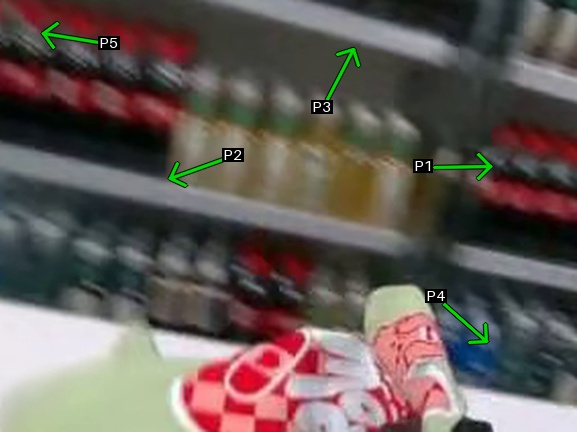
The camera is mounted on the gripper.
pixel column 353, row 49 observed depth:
1.5 m.
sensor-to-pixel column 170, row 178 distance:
1.2 m.
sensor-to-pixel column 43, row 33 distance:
1.2 m.
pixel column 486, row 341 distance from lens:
1.3 m.
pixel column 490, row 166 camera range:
1.2 m.
